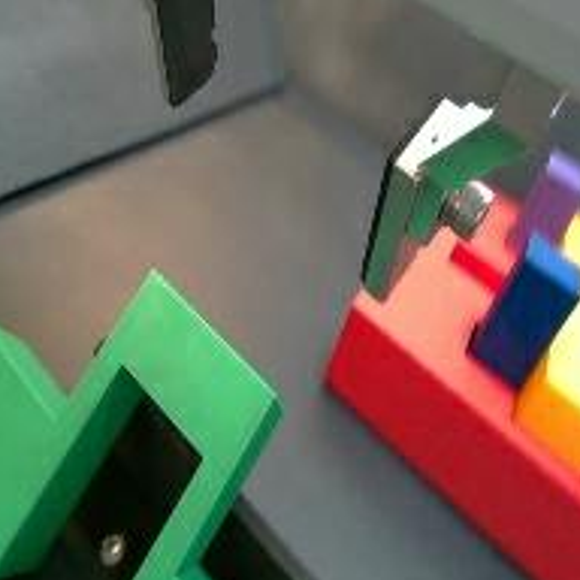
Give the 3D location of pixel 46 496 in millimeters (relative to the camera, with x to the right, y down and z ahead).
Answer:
(-88, 56, 165)

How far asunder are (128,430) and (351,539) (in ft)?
0.41

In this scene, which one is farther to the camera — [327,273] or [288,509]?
[327,273]

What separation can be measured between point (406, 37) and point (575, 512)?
0.39 metres

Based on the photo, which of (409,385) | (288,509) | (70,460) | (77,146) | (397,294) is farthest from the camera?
(77,146)

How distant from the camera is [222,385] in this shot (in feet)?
0.54

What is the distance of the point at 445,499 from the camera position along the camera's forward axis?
288 millimetres

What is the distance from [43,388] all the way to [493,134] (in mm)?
173

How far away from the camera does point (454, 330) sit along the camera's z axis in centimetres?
29.5

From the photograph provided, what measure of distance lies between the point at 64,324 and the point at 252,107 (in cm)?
31.8

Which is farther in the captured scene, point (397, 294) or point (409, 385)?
point (397, 294)

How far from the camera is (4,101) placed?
11.94 inches

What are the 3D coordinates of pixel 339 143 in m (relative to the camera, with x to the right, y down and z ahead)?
(0.056, -0.126, 0.539)

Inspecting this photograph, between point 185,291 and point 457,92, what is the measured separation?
13.77 inches

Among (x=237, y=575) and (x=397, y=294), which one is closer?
(x=237, y=575)

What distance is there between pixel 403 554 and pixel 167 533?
150mm

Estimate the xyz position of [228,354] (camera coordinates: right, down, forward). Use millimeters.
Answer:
(-22, 17, 167)

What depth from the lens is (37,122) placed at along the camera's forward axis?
321 mm

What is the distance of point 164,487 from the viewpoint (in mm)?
204

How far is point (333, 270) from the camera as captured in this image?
1.274ft

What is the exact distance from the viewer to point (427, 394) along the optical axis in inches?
10.65

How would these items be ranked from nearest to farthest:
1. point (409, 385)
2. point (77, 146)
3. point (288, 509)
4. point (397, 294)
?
point (288, 509), point (409, 385), point (397, 294), point (77, 146)

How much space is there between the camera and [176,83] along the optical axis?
15.2 cm
